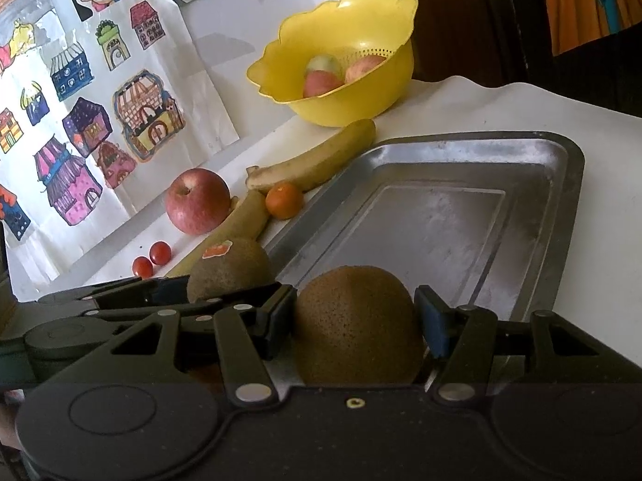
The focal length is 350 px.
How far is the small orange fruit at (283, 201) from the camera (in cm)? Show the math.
Actual span: about 3.4 cm
Edges: (270, 214), (298, 187)
Apparent span = sqrt((298 - 270)^2 + (214 - 187)^2) = 39 px
Distance from the camera = focal length * actual span / apparent span = 350 * 3.4 / 39 = 30.5 cm
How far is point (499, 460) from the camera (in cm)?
3.8
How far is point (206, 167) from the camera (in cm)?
44.7
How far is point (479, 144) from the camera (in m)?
0.251
